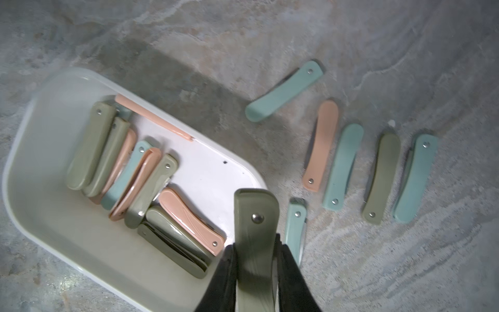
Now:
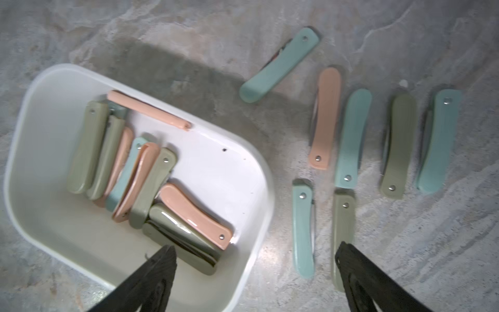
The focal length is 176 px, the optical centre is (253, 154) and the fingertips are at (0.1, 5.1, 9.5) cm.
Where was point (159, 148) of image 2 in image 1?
[162, 154]
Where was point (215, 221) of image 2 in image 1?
[209, 228]
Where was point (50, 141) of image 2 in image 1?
[52, 135]
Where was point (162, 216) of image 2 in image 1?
[158, 218]
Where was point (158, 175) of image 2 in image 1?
[158, 179]
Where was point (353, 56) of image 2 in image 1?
[351, 92]
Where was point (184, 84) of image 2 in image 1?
[192, 95]
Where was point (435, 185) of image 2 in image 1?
[408, 217]
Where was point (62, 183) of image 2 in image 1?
[60, 177]
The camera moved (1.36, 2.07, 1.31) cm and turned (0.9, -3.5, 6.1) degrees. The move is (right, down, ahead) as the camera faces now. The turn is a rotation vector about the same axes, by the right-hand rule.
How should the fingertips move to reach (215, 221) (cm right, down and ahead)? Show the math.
Same point in image 1: (209, 228)
Lens distortion: small
Corrected for the turn = (209, 228) rotated by (-0.9, 3.5, -6.1) degrees = (228, 234)
Parallax in x = 228 - 215 = 13 px
Pixels from centre = 228 - 253 = -25 px
Depth = (focal length * move right - pixels from centre * move ahead) / parallax = (176 * 1.36 - (-25) * 1.31) / 13 = (239.36 - (-32.75)) / 13 = 272.11 / 13 = 20.9 cm
Right of the camera ~ -4.5 cm
Down from the camera ~ 7.5 cm
Offset = (right, down, depth) - fingertips = (-4.5, 7.5, 20.9) - (0.1, 5.1, 9.5) = (-4.6, 2.4, 11.4) cm
Between the fingers? no
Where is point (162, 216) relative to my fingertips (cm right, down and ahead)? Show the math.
Same point in image 1: (158, 218)
Lens distortion: small
Corrected for the turn = (158, 218) rotated by (-0.9, 3.5, -6.1) degrees = (178, 228)
Parallax in x = 178 - 162 = 16 px
Pixels from centre = 178 - 253 = -75 px
Depth = (focal length * move right - pixels from centre * move ahead) / parallax = (176 * 1.36 - (-75) * 1.31) / 16 = (239.36 - (-98.25)) / 16 = 337.61 / 16 = 21.1 cm
Right of the camera ~ -11.0 cm
Down from the camera ~ 7.0 cm
Offset = (right, down, depth) - fingertips = (-11.0, 7.0, 21.1) - (0.1, 5.1, 9.5) = (-11.1, 1.9, 11.6) cm
Between the fingers? no
